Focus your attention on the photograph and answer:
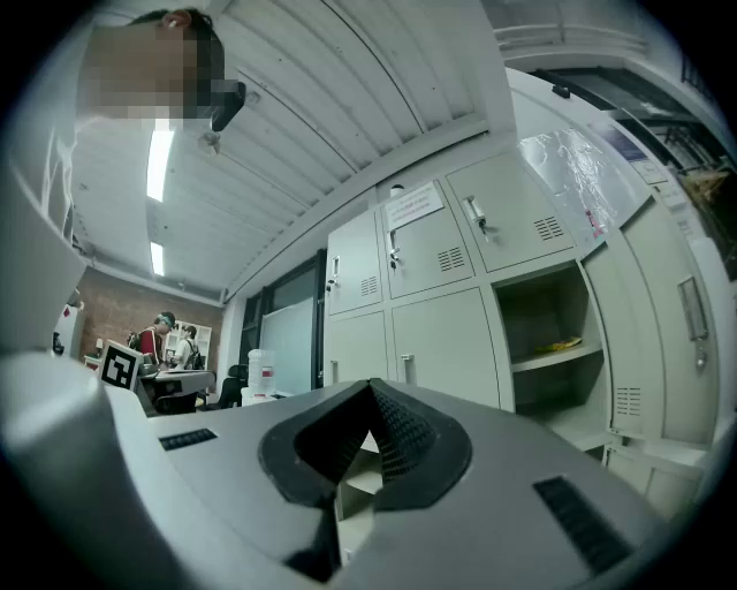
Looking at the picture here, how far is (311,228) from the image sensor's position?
6.262ft

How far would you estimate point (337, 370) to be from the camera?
605 mm

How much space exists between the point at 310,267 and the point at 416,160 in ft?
5.952

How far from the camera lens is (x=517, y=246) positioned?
36.5 cm

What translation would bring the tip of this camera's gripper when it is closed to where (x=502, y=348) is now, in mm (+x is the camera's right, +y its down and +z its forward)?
(316, 74, 229)

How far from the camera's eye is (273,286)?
299.6cm

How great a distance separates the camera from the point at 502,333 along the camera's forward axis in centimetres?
34.5

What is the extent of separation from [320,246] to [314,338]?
1.136 metres

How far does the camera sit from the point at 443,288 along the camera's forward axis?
1.518ft

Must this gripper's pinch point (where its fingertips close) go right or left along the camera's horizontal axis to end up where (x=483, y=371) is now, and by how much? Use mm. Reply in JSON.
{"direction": "right", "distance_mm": 275}

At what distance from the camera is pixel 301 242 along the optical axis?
6.672ft

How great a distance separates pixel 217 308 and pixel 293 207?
3681 millimetres

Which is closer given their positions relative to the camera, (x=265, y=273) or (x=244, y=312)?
(x=265, y=273)

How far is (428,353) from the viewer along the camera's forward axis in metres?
0.439

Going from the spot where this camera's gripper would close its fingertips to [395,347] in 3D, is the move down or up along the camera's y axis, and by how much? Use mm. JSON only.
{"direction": "down", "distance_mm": 106}

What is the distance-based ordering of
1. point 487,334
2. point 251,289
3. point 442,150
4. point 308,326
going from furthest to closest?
point 251,289 > point 308,326 > point 442,150 > point 487,334

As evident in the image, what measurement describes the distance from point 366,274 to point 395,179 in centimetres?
123.3

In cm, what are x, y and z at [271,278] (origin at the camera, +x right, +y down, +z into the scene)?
(-172.3, -27.2, 283.8)

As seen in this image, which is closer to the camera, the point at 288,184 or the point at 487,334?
the point at 487,334

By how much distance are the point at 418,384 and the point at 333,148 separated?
1794mm

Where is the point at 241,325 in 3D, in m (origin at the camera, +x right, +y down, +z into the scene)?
(-2.834, 0.706, 3.343)

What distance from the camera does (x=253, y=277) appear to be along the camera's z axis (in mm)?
2779

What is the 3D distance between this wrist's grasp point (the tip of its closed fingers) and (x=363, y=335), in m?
0.482

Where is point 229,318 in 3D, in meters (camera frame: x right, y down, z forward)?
(-3.149, 0.564, 3.321)

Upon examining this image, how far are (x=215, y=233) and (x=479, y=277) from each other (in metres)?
3.045

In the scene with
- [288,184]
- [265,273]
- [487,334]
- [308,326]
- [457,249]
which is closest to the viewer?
[487,334]

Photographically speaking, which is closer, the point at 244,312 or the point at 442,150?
the point at 442,150
